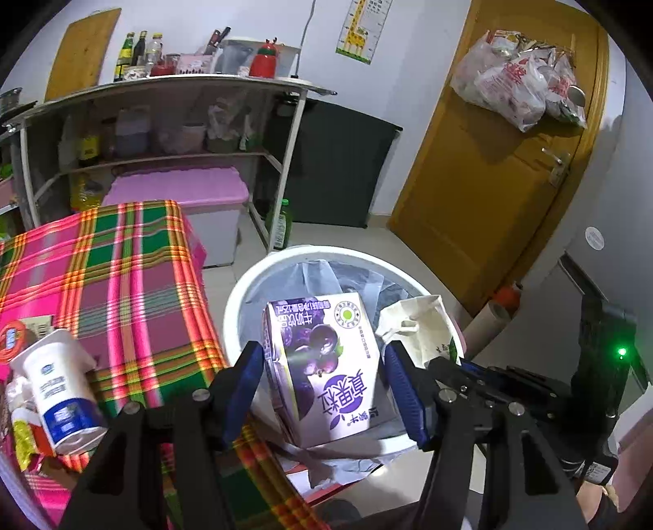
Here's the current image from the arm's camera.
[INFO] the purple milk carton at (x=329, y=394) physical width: 5.5 centimetres
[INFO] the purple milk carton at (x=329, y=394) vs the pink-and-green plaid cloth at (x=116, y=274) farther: the pink-and-green plaid cloth
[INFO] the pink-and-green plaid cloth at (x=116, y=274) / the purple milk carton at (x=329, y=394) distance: 23.9 centimetres
